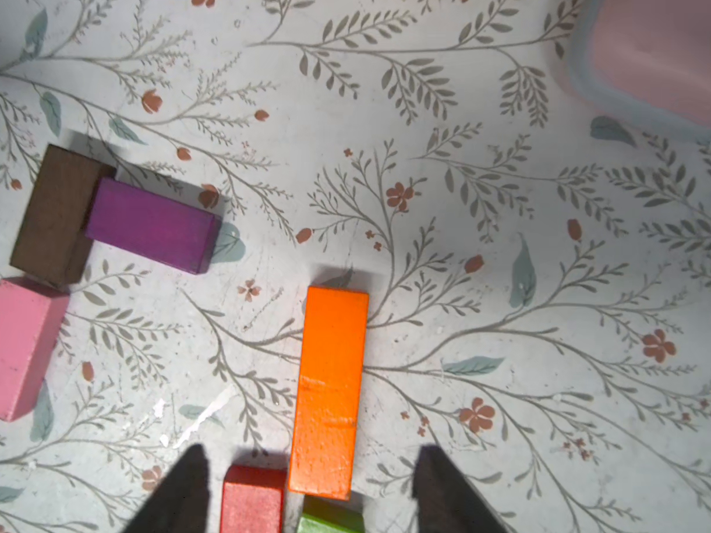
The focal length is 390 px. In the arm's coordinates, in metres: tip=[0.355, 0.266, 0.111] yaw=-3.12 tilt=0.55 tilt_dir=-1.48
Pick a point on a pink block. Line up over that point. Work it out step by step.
Pink block: pixel (29, 307)
Where the gripper would land: (327, 377)
Error right in the image ≈ -0.144 m
Error up in the image ≈ 0.028 m
Image right, in the arm's axes = (cos(yaw), sin(yaw)) = (cos(-3.12), sin(-3.12)) = (-1.000, -0.022)
Image up, in the arm's axes = (-sin(yaw), cos(yaw)) = (0.022, -1.000)
Move = error right × image right + error up × image up = -0.144 × (-1.000, -0.022) + 0.028 × (0.022, -1.000) = (0.145, -0.025) m
Goal = tip + move = (0.355, 0.266) + (0.145, -0.025) = (0.500, 0.241) m
Distance to move = √(0.145² + (-0.025)²) = 0.147 m
Lined up before the move (within 0.02 m)? 0.147 ≥ 0.02, so no
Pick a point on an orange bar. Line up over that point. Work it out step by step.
Orange bar: pixel (320, 475)
Where the gripper would land: (327, 377)
Error right in the image ≈ -0.003 m
Error up in the image ≈ -0.042 m
Image right, in the arm's axes = (cos(yaw), sin(yaw)) = (cos(-3.12), sin(-3.12)) = (-1.000, -0.022)
Image up, in the arm's axes = (-sin(yaw), cos(yaw)) = (0.022, -1.000)
Move = error right × image right + error up × image up = -0.003 × (-1.000, -0.022) + (-0.042) × (0.022, -1.000) = (0.002, 0.042) m
Goal = tip + move = (0.355, 0.266) + (0.002, 0.042) = (0.357, 0.308) m
Distance to move = √(0.002² + 0.042²) = 0.042 m
Lined up before the move (within 0.02 m)? 0.042 ≥ 0.02, so no
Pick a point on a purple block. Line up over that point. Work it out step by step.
Purple block: pixel (142, 222)
Where the gripper would land: (327, 377)
Error right in the image ≈ -0.090 m
Error up in the image ≈ 0.067 m
Image right, in the arm's axes = (cos(yaw), sin(yaw)) = (cos(-3.12), sin(-3.12)) = (-1.000, -0.022)
Image up, in the arm's axes = (-sin(yaw), cos(yaw)) = (0.022, -1.000)
Move = error right × image right + error up × image up = -0.090 × (-1.000, -0.022) + 0.067 × (0.022, -1.000) = (0.091, -0.065) m
Goal = tip + move = (0.355, 0.266) + (0.091, -0.065) = (0.446, 0.201) m
Distance to move = √(0.091² + (-0.065)²) = 0.112 m
Lined up before the move (within 0.02 m)? 0.112 ≥ 0.02, so no
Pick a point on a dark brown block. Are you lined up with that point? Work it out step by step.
Dark brown block: pixel (52, 244)
Where the gripper would land: (327, 377)
Error right in the image ≈ -0.134 m
Error up in the image ≈ 0.057 m
Image right, in the arm's axes = (cos(yaw), sin(yaw)) = (cos(-3.12), sin(-3.12)) = (-1.000, -0.022)
Image up, in the arm's axes = (-sin(yaw), cos(yaw)) = (0.022, -1.000)
Move = error right × image right + error up × image up = -0.134 × (-1.000, -0.022) + 0.057 × (0.022, -1.000) = (0.135, -0.054) m
Goal = tip + move = (0.355, 0.266) + (0.135, -0.054) = (0.490, 0.212) m
Distance to move = √(0.135² + (-0.054)²) = 0.145 m
Lined up (within 0.02 m)? 0.145 ≥ 0.02, so no
